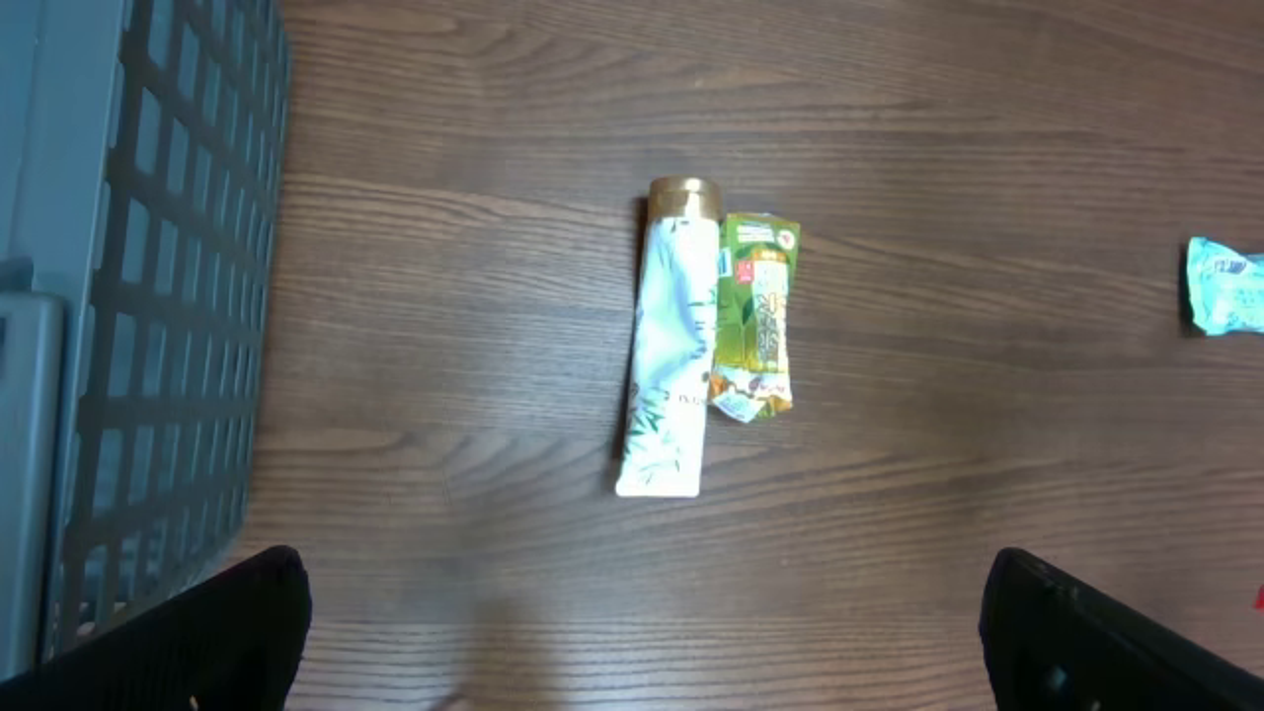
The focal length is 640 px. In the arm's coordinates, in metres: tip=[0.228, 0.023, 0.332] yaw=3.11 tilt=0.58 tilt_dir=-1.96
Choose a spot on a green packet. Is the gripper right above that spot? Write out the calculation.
Green packet: at (761, 236)
Going straight down, the gripper lands at: (516, 450)
Offset right in the picture ≈ 0.157 m
Offset up in the picture ≈ 0.144 m
Picture right, in the arm's axes = (cos(yaw), sin(yaw)) = (cos(3.11), sin(3.11)) = (-1.000, 0.032)
Picture up, in the arm's axes = (-sin(yaw), cos(yaw)) = (-0.032, -1.000)
Move = offset right × picture right + offset up × picture up = 0.157 × (-1.000, 0.032) + 0.144 × (-0.032, -1.000) = (-0.162, -0.139) m
New position = tip + move = (0.228, 0.023) + (-0.162, -0.139) = (0.066, -0.116) m
Length of the move = √((-0.162)² + (-0.139)²) = 0.213 m
Lined up (within 0.02 m)? 0.213 ≥ 0.02, so no
